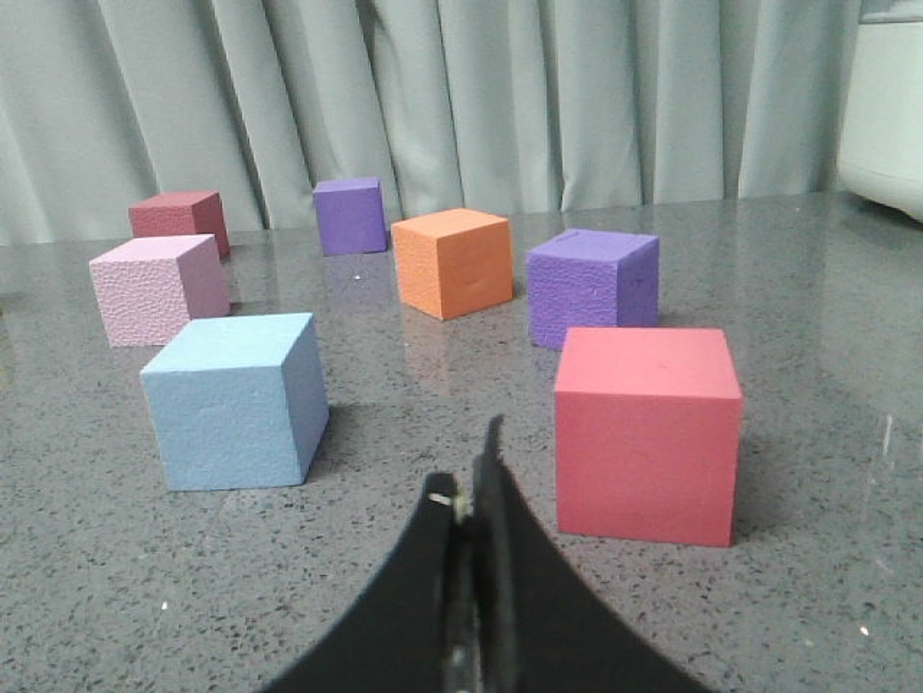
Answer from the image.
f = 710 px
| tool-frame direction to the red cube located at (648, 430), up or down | down |
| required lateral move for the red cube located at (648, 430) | right |
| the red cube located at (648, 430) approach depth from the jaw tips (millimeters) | 118 |
